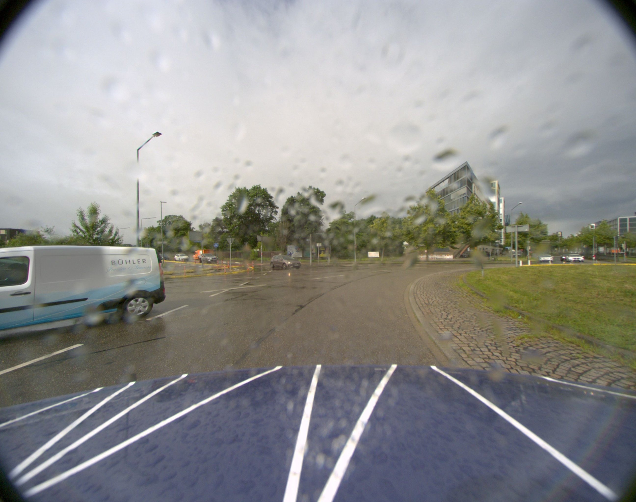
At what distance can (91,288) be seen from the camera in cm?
489

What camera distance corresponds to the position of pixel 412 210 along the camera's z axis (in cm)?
4200

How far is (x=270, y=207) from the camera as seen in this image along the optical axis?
6638 centimetres

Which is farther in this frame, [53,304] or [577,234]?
[577,234]

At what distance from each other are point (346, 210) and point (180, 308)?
70052 mm

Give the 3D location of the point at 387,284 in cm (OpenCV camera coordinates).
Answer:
(331, 152, 1078)

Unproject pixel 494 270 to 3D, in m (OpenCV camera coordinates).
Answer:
(11.60, 1.16, 14.83)

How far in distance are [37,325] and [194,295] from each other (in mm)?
5051

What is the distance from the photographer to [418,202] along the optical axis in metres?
42.0

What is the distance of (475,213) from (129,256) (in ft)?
155

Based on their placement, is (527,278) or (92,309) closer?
(92,309)

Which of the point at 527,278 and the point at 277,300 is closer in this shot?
the point at 277,300

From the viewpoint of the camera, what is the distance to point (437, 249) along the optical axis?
215 feet

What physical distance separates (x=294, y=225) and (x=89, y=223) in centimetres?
3501

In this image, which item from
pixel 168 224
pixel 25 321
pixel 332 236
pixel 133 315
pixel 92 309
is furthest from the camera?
pixel 168 224

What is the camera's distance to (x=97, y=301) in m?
4.94

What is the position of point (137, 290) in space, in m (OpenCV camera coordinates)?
(-4.46, 0.92, 5.47)

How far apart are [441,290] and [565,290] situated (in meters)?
3.70

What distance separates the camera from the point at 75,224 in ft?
65.2

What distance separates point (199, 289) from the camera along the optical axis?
10988 millimetres

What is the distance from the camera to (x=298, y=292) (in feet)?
30.9

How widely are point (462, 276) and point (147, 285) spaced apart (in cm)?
1459

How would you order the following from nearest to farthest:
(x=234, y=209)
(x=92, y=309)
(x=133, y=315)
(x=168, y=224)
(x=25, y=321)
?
(x=25, y=321) < (x=92, y=309) < (x=133, y=315) < (x=234, y=209) < (x=168, y=224)
